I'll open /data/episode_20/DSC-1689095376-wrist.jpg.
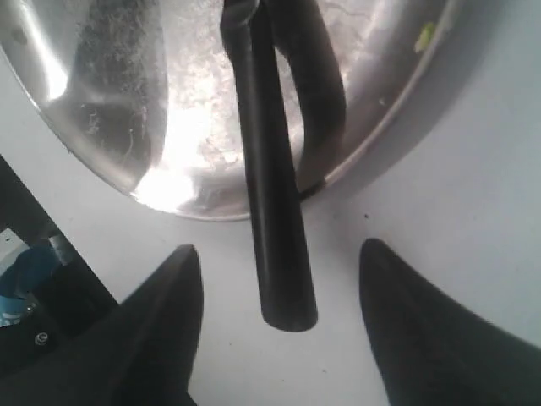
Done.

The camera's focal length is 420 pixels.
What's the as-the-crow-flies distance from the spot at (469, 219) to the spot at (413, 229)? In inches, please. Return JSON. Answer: {"estimate_in": 0.7}
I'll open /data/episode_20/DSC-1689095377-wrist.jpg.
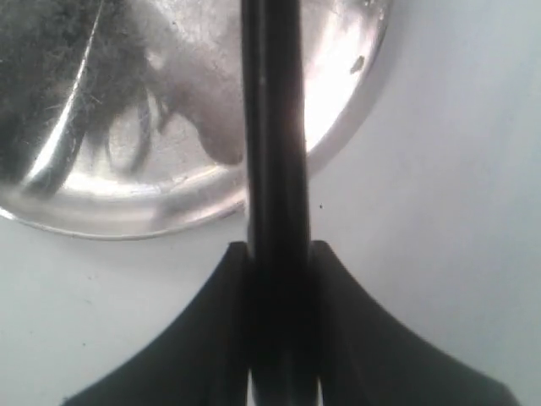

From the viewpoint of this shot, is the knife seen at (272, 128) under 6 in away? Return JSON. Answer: {"estimate": true}
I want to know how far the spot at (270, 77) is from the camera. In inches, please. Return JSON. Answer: {"estimate_in": 4.0}
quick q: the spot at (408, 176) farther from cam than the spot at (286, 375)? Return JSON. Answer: {"estimate": true}
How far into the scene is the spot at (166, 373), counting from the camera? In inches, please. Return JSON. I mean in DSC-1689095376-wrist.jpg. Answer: {"estimate_in": 4.0}
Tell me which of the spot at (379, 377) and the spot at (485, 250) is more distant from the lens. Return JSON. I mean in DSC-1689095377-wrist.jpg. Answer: {"estimate": "spot at (485, 250)"}
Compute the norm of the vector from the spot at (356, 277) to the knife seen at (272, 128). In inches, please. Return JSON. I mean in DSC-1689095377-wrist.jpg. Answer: {"estimate_in": 5.0}
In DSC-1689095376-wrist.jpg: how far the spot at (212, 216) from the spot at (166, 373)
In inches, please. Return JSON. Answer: {"estimate_in": 3.8}
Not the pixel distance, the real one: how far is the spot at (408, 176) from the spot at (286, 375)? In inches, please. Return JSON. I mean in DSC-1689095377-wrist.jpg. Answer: {"estimate_in": 5.0}
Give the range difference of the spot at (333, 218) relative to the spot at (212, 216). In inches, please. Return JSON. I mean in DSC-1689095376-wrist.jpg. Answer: {"estimate_in": -1.0}
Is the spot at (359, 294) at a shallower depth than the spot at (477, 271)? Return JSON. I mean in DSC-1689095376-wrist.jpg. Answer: {"estimate": false}
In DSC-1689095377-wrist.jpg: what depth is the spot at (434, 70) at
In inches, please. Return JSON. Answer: {"estimate_in": 7.8}
